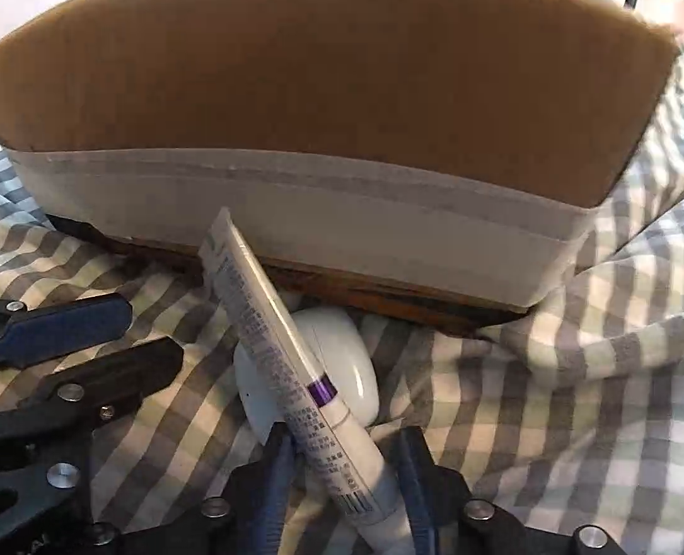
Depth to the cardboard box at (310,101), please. 7.1 cm.
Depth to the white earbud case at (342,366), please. 12.4 cm.
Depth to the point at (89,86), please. 7.5 cm.
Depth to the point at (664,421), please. 8.5 cm.
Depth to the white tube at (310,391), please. 10.0 cm.
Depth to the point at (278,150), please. 8.3 cm.
